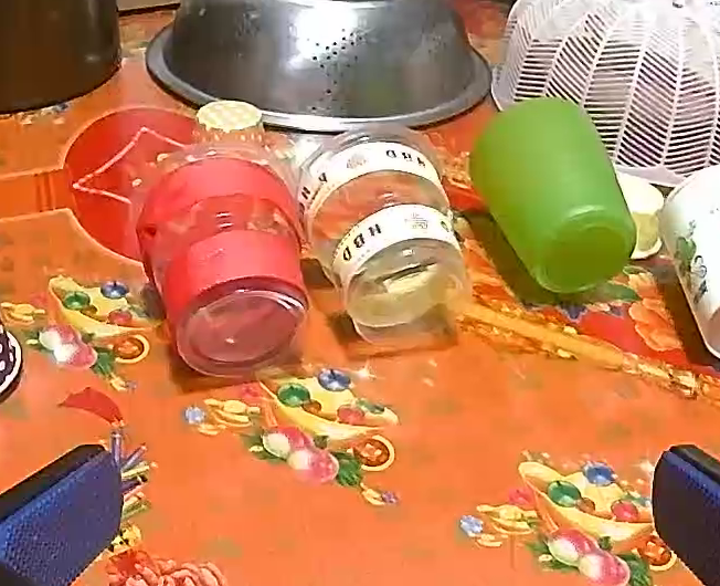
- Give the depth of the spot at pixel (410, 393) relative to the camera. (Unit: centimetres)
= 33.6
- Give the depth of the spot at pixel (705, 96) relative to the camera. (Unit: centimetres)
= 45.8
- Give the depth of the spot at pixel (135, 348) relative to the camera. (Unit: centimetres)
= 33.9
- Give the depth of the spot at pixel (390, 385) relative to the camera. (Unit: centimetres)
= 33.8
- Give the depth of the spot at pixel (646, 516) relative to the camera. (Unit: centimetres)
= 29.3
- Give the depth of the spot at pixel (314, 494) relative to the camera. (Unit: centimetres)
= 29.1
